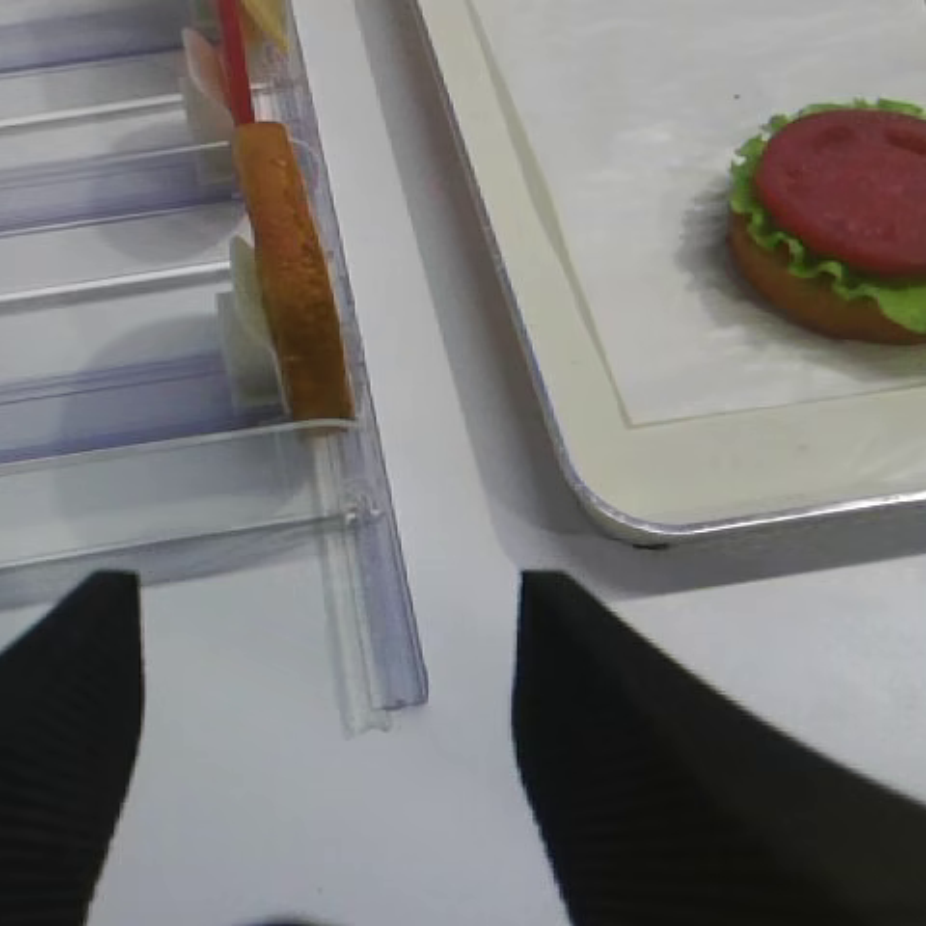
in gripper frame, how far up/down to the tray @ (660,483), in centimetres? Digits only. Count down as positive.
6.2
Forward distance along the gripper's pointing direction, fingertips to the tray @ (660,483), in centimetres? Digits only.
17.7
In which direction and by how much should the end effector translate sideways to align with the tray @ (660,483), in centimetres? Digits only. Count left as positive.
-11.0
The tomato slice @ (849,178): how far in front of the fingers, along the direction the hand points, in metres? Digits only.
0.245
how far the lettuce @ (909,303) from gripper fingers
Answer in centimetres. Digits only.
28.3
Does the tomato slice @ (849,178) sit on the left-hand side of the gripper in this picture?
No.
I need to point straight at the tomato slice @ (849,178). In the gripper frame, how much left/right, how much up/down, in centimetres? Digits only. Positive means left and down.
(-18.9, -2.6)
